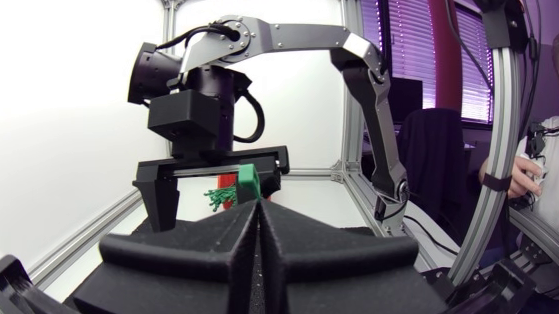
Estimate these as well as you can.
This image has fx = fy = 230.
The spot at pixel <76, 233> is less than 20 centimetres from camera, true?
no
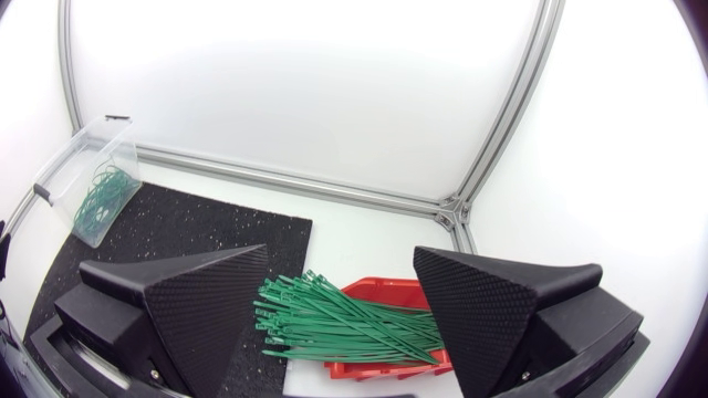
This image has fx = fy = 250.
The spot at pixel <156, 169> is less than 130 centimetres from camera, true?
yes
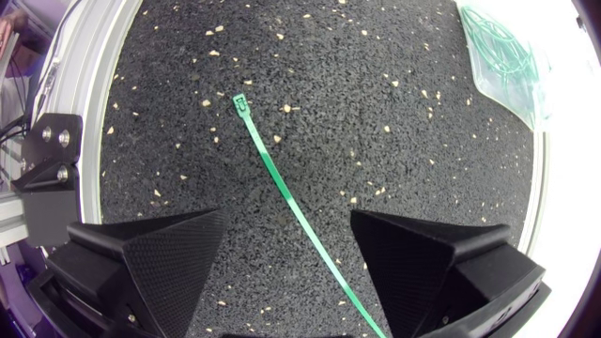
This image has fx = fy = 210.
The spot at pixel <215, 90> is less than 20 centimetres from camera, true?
yes
